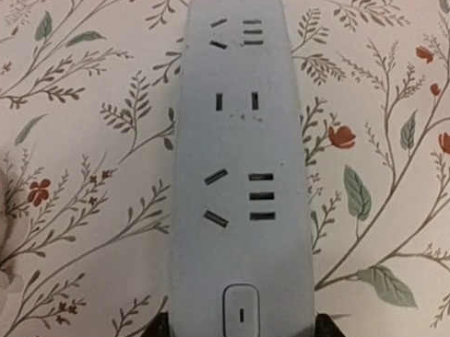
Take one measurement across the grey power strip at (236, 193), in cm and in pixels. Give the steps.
True size ≈ 4.1 cm
Edge pixels: (173, 193), (306, 193)
Apparent size = 306 - 173 = 133 px
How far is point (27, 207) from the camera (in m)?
0.126
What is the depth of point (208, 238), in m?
0.091
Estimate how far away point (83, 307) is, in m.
0.110
